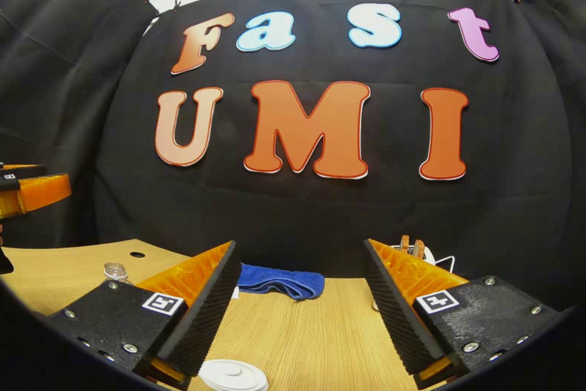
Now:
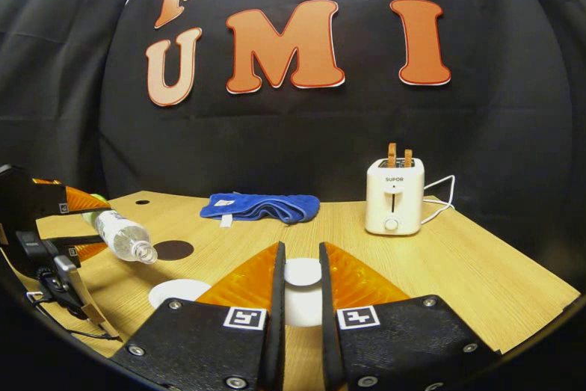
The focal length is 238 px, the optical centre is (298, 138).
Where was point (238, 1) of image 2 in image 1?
[266, 66]
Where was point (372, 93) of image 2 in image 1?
[391, 187]
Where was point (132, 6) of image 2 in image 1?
[150, 39]
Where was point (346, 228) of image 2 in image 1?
[353, 307]
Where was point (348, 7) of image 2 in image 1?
[380, 93]
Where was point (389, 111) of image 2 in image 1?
[404, 204]
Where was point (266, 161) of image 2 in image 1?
[275, 239]
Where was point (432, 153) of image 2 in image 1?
[437, 240]
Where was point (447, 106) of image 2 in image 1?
[457, 198]
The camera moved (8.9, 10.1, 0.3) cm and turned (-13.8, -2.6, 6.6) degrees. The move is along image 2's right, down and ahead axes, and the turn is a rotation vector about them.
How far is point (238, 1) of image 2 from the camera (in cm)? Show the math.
Same point in image 1: (266, 66)
Lens distortion: too large to triangulate
Depth ≈ 68.4 cm
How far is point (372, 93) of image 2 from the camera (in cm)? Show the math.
Same point in image 1: (391, 187)
Lens distortion: too large to triangulate
Depth ≈ 59.5 cm
